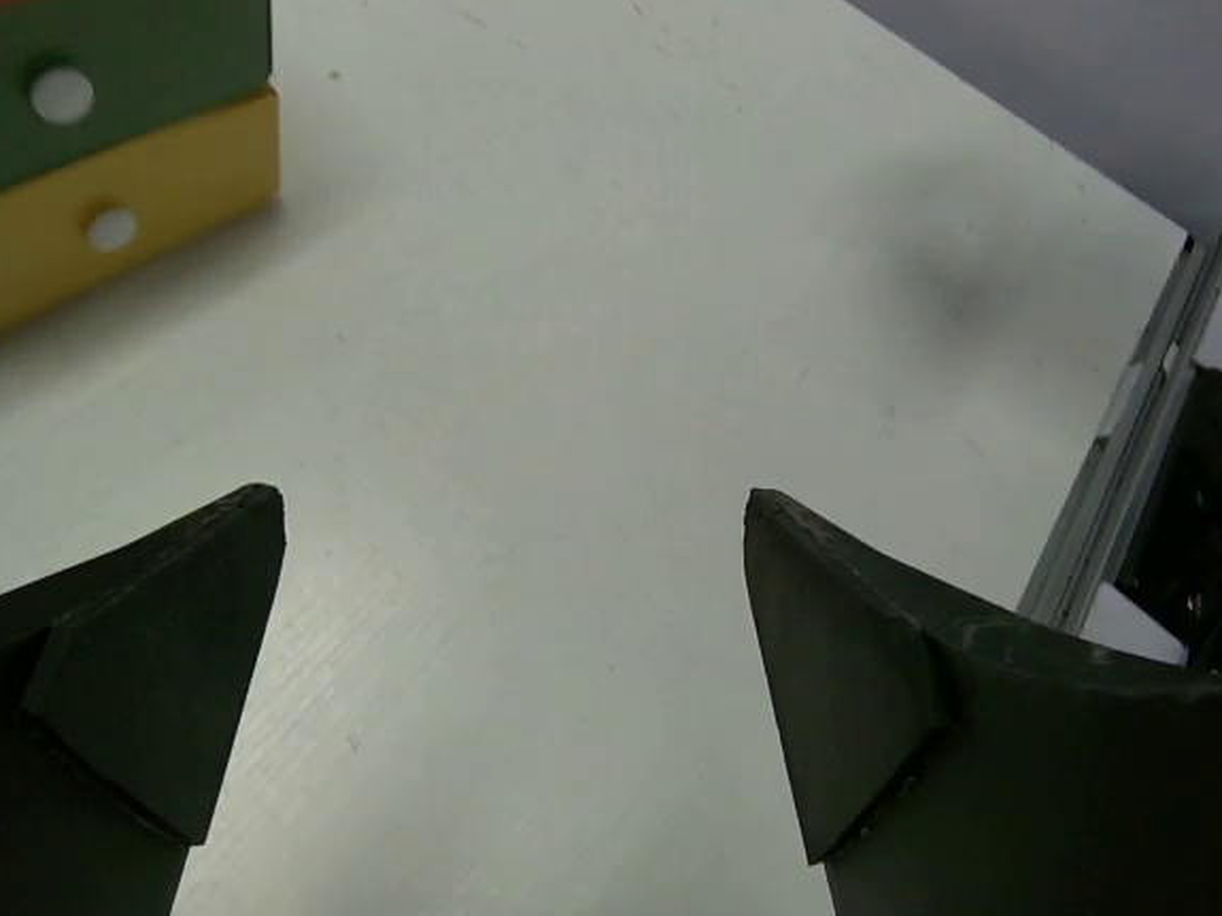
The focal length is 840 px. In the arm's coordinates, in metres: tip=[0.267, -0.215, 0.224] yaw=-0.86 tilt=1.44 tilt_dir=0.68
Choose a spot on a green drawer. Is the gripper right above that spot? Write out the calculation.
Green drawer: at (168, 39)
Spot straight below the gripper: (401, 737)
Error right in the picture ≈ -0.123 m
Error up in the picture ≈ 0.226 m
Picture right, in the arm's axes = (cos(yaw), sin(yaw)) = (cos(-0.86), sin(-0.86)) = (0.652, -0.758)
Picture up, in the arm's axes = (-sin(yaw), cos(yaw)) = (0.758, 0.652)
Move = error right × picture right + error up × picture up = -0.123 × (0.652, -0.758) + 0.226 × (0.758, 0.652) = (0.091, 0.241) m
Target = tip + move = (0.267, -0.215) + (0.091, 0.241) = (0.358, 0.026) m
Length of the move = √(0.091² + 0.241²) = 0.258 m
Lined up (within 0.02 m)? 0.258 ≥ 0.02, so no
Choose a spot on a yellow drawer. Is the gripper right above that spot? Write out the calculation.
Yellow drawer: at (41, 241)
Spot straight below the gripper: (401, 737)
Error right in the picture ≈ -0.173 m
Error up in the picture ≈ 0.179 m
Picture right, in the arm's axes = (cos(yaw), sin(yaw)) = (cos(-0.86), sin(-0.86)) = (0.652, -0.758)
Picture up, in the arm's axes = (-sin(yaw), cos(yaw)) = (0.758, 0.652)
Move = error right × picture right + error up × picture up = -0.173 × (0.652, -0.758) + 0.179 × (0.758, 0.652) = (0.023, 0.248) m
Target = tip + move = (0.267, -0.215) + (0.023, 0.248) = (0.290, 0.033) m
Length of the move = √(0.023² + 0.248²) = 0.249 m
Lined up (within 0.02 m)? 0.249 ≥ 0.02, so no
